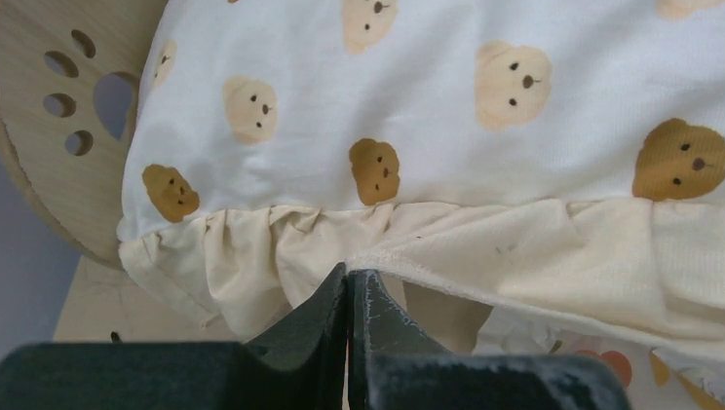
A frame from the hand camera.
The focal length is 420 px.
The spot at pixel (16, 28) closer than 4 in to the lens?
nope
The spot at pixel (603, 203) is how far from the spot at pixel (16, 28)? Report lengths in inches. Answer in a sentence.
A string stretched from the spot at pixel (16, 28) to the spot at pixel (603, 203) would measure 12.5 in.
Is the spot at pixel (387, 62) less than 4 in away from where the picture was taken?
nope
